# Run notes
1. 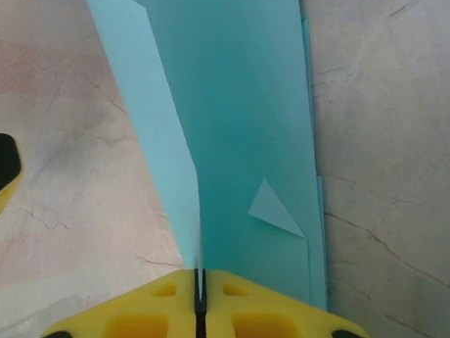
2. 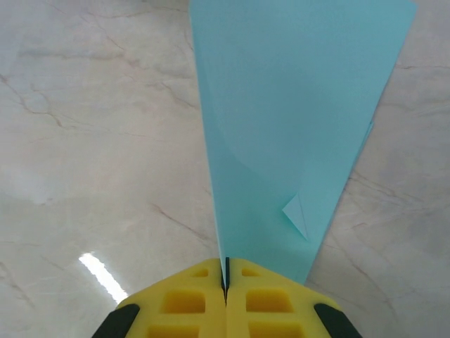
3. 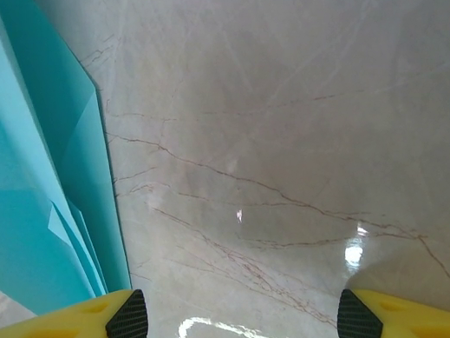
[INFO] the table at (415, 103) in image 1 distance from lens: 7.7 cm
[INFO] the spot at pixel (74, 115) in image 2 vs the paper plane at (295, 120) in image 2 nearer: the paper plane at (295, 120) in image 2
